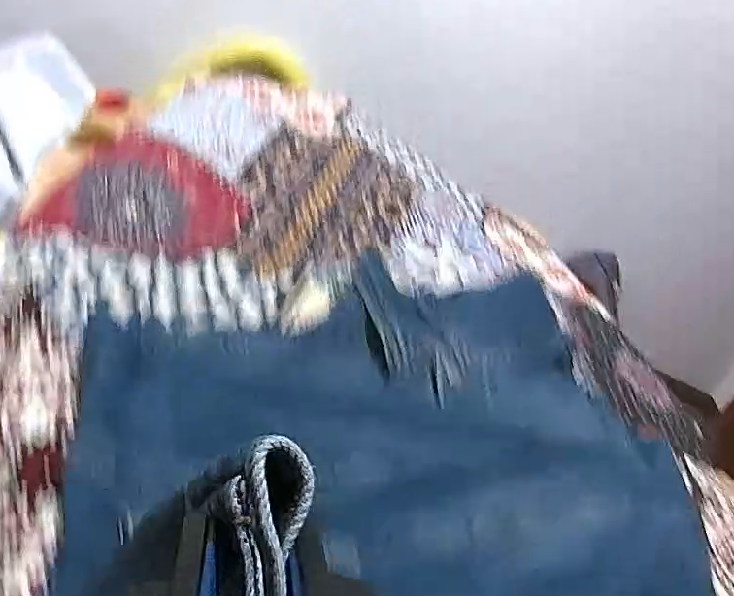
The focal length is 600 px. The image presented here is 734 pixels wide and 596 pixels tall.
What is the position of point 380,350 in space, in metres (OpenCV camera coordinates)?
(0.009, 0.036, 0.415)

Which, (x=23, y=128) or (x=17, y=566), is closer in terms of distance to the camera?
(x=17, y=566)

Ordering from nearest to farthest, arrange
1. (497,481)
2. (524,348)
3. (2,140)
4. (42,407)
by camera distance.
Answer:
(42,407), (497,481), (524,348), (2,140)

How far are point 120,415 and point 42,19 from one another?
1414mm

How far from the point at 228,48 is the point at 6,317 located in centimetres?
126.4

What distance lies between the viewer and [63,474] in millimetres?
273

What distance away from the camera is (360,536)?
30.8 cm

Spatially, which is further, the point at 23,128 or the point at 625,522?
the point at 23,128

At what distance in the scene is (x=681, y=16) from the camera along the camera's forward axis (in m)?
1.399

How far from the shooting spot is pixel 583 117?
1.568m

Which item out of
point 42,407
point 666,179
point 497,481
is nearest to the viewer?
point 42,407

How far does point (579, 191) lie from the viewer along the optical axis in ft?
5.572

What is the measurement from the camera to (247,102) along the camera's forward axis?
0.702 metres

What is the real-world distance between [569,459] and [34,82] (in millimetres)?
823

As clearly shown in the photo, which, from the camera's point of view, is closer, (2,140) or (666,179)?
(2,140)

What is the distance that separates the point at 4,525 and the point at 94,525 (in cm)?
5.1

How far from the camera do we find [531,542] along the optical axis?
34.9 centimetres

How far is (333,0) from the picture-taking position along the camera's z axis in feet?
4.430

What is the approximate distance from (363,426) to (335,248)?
0.883 ft

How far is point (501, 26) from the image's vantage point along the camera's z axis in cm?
141.5

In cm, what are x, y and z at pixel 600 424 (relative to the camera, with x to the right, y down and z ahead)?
(18.0, 8.9, 42.2)

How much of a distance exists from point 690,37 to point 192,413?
1753 millimetres

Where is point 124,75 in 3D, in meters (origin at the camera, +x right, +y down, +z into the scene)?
(-0.594, -0.597, 1.381)
